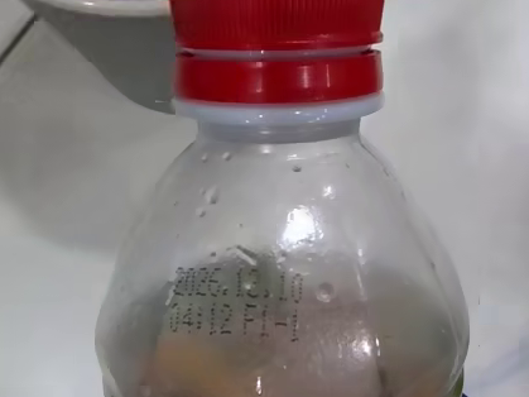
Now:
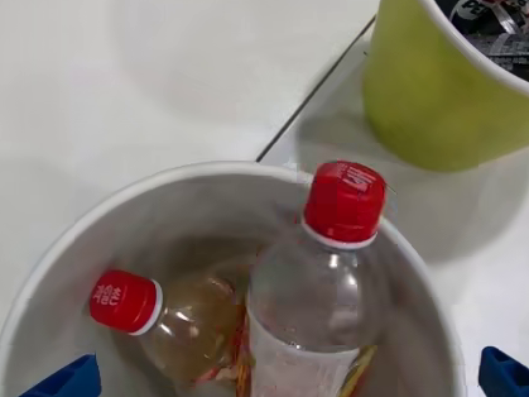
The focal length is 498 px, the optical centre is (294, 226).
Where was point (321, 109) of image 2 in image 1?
out of view
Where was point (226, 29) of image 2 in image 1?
out of view
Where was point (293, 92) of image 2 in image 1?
out of view
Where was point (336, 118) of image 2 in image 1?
out of view
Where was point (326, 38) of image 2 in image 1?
out of view
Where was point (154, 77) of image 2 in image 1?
out of view
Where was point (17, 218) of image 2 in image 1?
out of view
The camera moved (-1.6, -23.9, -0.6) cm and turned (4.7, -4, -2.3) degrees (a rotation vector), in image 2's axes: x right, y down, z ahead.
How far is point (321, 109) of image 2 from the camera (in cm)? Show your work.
In image 1: out of view, so can't triangulate
Estimated depth ≈ 47.5 cm
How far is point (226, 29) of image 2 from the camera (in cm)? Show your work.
In image 1: out of view, so can't triangulate
Estimated depth ≈ 47.2 cm
